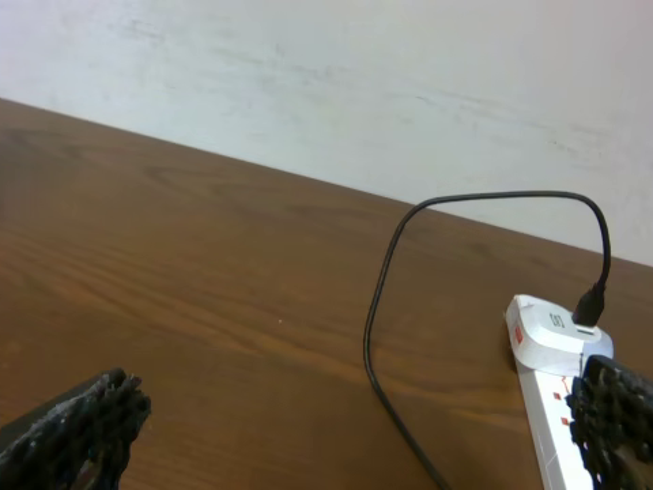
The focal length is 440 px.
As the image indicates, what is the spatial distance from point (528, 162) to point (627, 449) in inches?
20.33

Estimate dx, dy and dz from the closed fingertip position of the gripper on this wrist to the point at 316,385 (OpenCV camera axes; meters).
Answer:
(-0.011, 0.065, 0.217)

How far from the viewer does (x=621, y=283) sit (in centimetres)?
50.0

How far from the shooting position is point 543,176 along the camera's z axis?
531mm

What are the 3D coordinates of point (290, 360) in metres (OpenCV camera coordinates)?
(-0.026, 0.085, 0.329)

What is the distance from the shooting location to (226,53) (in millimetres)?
562

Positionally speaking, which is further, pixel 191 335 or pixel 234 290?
pixel 234 290

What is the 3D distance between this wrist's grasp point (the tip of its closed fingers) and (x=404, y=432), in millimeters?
219

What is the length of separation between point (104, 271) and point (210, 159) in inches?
10.81

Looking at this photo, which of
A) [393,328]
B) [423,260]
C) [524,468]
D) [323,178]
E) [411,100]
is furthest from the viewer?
[323,178]

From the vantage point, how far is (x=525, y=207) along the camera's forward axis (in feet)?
1.835

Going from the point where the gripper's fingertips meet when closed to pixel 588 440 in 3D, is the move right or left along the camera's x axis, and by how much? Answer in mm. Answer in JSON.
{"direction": "right", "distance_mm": 45}

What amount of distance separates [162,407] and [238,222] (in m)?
0.241

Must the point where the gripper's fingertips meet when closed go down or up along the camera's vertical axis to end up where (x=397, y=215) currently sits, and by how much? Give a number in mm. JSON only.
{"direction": "up", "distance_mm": 72}

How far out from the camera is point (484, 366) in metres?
0.354

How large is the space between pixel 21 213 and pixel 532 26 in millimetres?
556

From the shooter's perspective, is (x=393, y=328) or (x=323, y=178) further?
(x=323, y=178)

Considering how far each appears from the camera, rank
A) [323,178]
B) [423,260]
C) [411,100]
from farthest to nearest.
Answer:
1. [323,178]
2. [411,100]
3. [423,260]

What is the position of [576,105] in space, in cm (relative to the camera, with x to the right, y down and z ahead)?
(28.4, -15.9, 48.5)

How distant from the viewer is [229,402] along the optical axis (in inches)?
11.42

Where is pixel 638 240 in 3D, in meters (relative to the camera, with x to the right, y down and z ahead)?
(0.396, -0.006, 0.538)

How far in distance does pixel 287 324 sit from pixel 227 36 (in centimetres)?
38.7

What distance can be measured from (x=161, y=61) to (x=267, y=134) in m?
0.167

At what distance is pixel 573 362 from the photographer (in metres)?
0.319

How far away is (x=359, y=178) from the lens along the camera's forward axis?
0.594 m

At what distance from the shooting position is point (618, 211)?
52.8 centimetres

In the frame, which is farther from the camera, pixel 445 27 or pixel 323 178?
pixel 323 178
